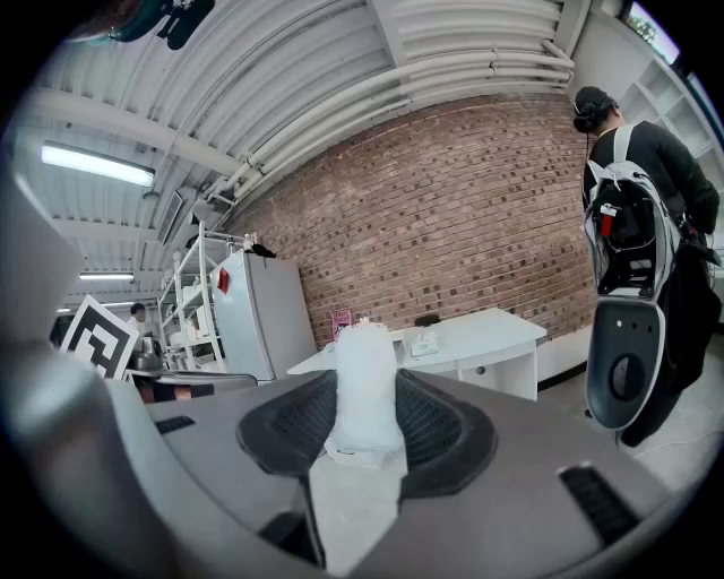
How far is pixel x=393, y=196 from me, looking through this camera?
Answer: Approx. 120.8 centimeters
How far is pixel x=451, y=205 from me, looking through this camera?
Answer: Approx. 106.8 centimeters
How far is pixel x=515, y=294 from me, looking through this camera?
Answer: Approx. 94.0 centimeters
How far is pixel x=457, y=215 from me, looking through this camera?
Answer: Approx. 105.9 centimeters
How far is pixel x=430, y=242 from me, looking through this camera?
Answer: Approx. 113.0 centimeters
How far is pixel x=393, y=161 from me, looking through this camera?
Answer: Approx. 119.6 centimeters
